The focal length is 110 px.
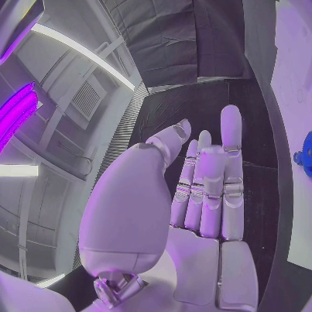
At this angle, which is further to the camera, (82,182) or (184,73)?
(82,182)

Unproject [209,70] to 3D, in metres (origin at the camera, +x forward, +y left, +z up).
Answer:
(1.030, -0.627, 0.855)

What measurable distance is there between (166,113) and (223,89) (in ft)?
2.174

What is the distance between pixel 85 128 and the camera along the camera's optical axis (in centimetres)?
163.7

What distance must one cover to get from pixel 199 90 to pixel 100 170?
142.0cm

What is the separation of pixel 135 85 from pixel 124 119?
0.764 m

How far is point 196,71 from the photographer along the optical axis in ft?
3.492

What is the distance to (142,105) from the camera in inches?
53.29

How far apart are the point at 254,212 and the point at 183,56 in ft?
4.472

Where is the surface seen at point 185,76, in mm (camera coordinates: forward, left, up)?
(1145, -349, 800)

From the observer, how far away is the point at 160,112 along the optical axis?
1.141m

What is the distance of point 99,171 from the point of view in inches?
50.19

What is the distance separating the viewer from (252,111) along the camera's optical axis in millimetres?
678

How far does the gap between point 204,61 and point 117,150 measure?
136.0cm

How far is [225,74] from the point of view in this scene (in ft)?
3.209

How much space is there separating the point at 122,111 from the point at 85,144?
824 millimetres

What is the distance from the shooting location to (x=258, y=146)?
577mm

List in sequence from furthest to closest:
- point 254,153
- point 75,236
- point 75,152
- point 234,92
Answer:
point 75,152
point 75,236
point 234,92
point 254,153

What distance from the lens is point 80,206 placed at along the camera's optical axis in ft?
3.984

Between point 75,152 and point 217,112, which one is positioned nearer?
point 217,112

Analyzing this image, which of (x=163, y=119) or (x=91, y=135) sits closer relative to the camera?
(x=163, y=119)

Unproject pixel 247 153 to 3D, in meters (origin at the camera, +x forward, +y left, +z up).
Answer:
(0.605, -0.691, 0.029)

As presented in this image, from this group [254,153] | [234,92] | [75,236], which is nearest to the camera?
[254,153]
